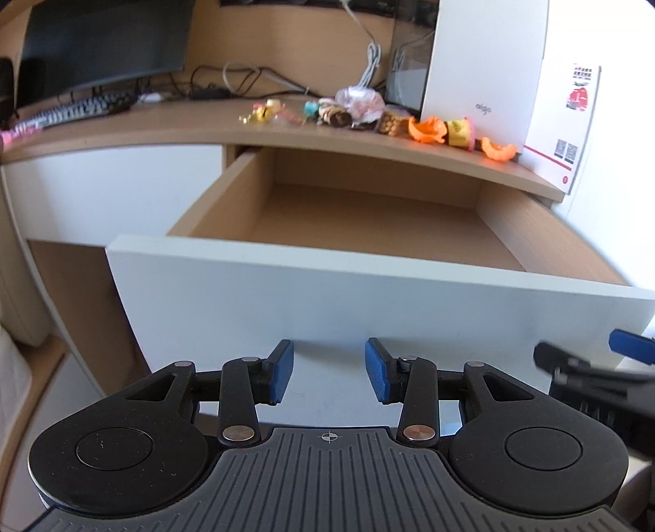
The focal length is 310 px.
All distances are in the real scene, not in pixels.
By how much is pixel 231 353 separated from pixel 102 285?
77.4 cm

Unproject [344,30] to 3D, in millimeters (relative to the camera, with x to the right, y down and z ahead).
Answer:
(39, -633, 627)

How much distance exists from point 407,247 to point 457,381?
29.6cm

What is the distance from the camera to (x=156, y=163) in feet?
1.009

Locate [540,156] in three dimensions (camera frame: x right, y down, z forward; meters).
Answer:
(0.337, -0.182, 0.378)

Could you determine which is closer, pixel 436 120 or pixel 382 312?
pixel 382 312

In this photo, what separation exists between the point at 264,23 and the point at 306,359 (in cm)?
86.1

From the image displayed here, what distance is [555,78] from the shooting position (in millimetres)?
307

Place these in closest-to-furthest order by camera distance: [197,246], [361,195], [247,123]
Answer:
[197,246] < [247,123] < [361,195]

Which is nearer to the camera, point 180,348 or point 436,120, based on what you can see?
point 180,348

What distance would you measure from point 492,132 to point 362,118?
9.02 inches

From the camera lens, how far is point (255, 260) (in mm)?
118

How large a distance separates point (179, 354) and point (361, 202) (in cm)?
37.7

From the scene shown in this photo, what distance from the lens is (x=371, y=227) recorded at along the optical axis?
0.400 metres

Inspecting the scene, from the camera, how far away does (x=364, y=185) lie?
19.74 inches

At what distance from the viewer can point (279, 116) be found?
0.329 m

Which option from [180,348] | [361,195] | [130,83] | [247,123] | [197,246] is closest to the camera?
[197,246]

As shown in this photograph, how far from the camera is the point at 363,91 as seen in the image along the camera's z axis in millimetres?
353

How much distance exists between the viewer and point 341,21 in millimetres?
610

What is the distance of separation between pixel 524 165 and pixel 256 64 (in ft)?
2.302

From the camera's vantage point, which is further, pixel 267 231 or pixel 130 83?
pixel 130 83

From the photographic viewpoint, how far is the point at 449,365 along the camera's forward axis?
0.153 metres

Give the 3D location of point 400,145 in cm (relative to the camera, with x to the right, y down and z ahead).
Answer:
(8.2, -14.3, 32.4)
